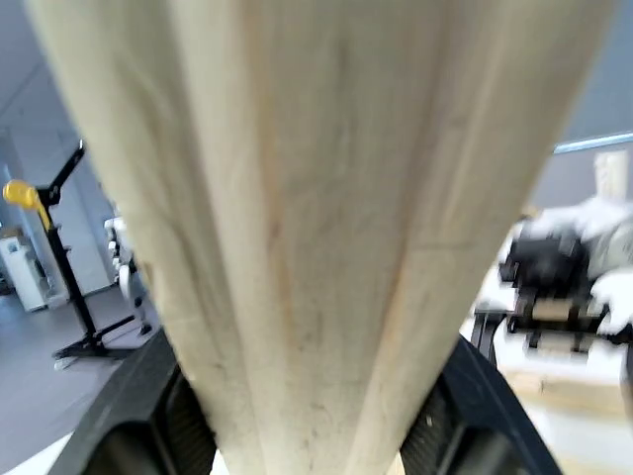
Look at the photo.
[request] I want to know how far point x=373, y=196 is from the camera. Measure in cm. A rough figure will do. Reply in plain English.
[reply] Measured from the camera, point x=373, y=196 is 4 cm away.
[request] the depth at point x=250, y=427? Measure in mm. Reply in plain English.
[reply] Along the camera's viewing axis, point x=250, y=427 is 64 mm out.
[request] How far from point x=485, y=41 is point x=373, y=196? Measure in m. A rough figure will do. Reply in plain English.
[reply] The straight-line distance between point x=373, y=196 and point x=485, y=41 is 0.02 m.
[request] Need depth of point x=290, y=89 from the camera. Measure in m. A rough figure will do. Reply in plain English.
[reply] In this image, the depth of point x=290, y=89 is roughly 0.03 m.
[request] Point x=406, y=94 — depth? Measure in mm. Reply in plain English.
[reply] The depth of point x=406, y=94 is 32 mm.
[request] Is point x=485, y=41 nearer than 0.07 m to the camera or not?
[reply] Yes
